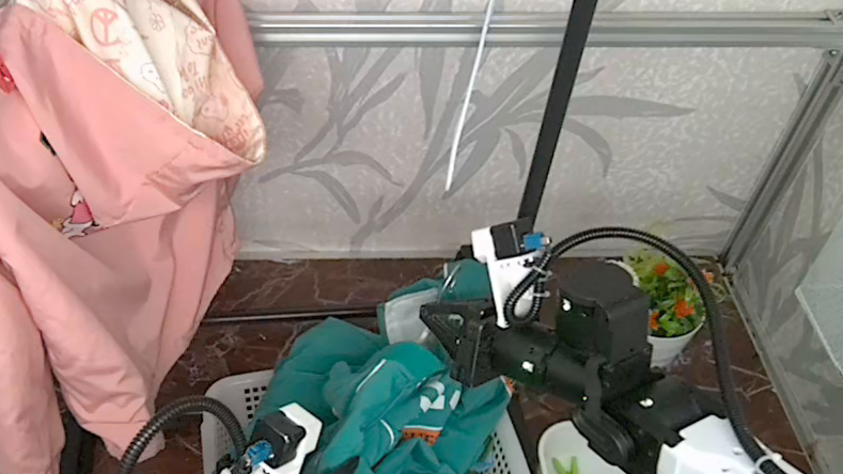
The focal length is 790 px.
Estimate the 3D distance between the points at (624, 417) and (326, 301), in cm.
63.8
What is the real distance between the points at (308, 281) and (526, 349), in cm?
57.6
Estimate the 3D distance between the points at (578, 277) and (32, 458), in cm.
52.7
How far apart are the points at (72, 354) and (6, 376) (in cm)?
5.8
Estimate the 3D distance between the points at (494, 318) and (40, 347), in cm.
41.4
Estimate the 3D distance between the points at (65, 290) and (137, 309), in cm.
21.3
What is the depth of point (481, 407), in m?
0.906
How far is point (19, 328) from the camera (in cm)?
68.3
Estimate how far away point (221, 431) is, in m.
0.539
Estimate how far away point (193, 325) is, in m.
0.982
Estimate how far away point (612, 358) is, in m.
0.606
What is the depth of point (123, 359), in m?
0.758
